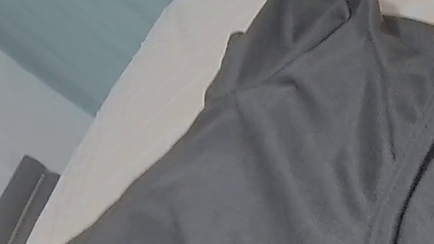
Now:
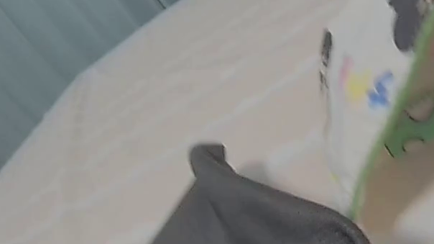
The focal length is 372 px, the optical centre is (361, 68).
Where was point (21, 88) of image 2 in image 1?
[110, 35]
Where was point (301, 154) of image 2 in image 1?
out of view
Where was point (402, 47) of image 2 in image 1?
out of view
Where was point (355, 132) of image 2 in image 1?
out of view
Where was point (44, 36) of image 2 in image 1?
out of view
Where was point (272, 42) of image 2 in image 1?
out of view
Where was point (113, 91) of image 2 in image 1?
out of view
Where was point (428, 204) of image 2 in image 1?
out of view
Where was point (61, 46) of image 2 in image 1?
out of view
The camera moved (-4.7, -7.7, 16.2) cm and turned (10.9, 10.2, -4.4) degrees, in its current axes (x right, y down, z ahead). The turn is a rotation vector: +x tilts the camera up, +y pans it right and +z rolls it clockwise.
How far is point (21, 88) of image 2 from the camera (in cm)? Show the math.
In image 1: (110, 35)
Lens distortion: too large to triangulate
Depth by eye ~ 149.0 cm
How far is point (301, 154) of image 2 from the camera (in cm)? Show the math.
In image 1: out of view, so can't triangulate
Depth by eye ~ 18.7 cm
